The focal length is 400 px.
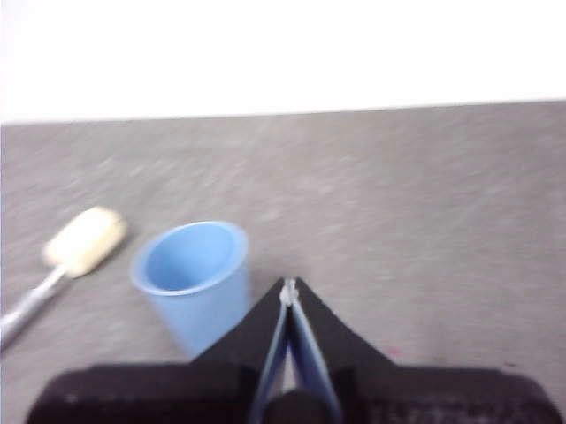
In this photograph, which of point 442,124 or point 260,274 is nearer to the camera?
point 260,274

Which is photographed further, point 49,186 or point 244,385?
point 49,186

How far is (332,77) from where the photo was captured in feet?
2.35

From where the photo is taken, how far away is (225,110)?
2.628 ft

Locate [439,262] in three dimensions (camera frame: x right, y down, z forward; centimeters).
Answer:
(15.3, 5.3, 40.8)

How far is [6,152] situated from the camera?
783 mm

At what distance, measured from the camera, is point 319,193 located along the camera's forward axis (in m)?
0.54

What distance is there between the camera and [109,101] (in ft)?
2.75

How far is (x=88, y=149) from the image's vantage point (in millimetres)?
748

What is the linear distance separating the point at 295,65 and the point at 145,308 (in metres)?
0.50

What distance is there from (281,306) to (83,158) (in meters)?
0.72

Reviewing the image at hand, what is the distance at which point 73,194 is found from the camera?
61.9 centimetres

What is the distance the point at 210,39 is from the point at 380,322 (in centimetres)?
58.8

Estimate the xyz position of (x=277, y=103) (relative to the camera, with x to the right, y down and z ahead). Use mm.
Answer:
(-25, -207, 771)

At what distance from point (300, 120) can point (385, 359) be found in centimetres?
68.3

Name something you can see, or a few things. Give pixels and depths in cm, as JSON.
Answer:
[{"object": "cup", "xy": [194, 276], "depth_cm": 35.9}]

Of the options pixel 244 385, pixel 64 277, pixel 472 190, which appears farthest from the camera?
pixel 472 190

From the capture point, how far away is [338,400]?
70 millimetres
